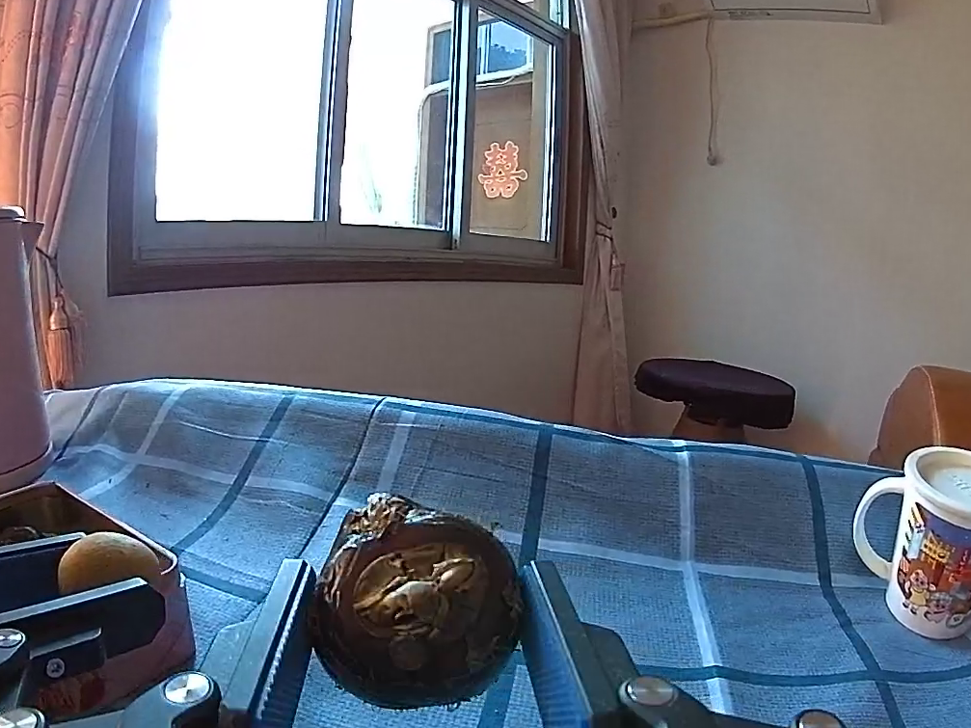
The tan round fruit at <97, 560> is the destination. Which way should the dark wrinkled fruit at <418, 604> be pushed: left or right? Left
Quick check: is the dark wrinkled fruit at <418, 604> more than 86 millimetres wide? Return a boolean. False
